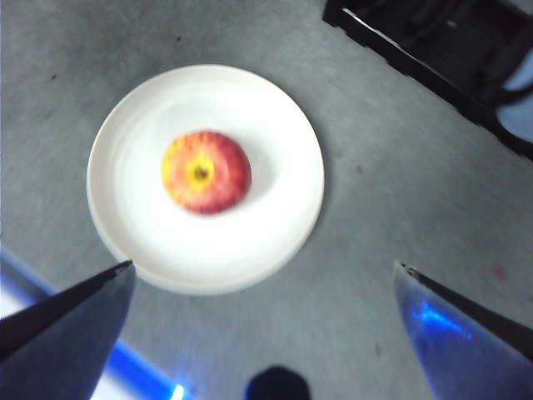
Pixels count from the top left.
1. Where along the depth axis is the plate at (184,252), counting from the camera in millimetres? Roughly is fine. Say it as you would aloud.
three hundred twenty-eight millimetres
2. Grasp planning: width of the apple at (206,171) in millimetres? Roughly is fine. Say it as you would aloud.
sixty-seven millimetres
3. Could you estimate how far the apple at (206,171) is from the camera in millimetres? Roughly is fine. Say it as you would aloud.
two hundred eighty-two millimetres
